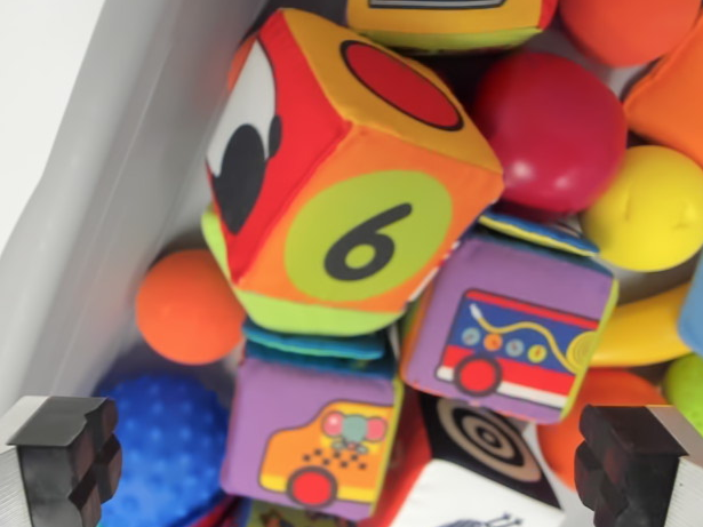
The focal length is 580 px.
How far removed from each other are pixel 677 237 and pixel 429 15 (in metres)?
0.15

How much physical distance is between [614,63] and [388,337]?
169 mm

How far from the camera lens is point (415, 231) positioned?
8.21 inches

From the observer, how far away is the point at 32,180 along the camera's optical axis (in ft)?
0.68

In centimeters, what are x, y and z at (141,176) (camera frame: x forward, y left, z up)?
(24.5, 8.8, 3.7)

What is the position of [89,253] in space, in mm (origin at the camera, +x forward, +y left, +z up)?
(236, 105, 4)

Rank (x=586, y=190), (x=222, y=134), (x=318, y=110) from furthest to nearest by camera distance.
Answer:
(x=586, y=190), (x=222, y=134), (x=318, y=110)

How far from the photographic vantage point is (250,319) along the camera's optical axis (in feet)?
0.90

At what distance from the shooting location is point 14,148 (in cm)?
20.8

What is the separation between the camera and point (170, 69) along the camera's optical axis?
22.2 cm

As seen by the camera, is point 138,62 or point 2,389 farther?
point 2,389

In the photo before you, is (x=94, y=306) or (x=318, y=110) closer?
(x=318, y=110)

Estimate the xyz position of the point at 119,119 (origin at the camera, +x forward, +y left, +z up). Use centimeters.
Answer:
(20.6, 8.2, 5.1)

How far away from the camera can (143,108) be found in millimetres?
217

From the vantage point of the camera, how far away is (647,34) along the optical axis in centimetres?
25.1

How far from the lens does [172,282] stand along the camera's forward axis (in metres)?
0.29

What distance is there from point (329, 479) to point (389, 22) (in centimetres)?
20.5

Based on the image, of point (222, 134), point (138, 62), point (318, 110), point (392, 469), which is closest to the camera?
point (318, 110)

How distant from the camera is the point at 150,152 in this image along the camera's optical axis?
0.793 ft

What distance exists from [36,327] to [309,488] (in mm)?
142

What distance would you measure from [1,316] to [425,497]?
20.3 cm

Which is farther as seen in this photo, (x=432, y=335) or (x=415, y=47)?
(x=432, y=335)

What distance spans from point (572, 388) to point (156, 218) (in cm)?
21.4
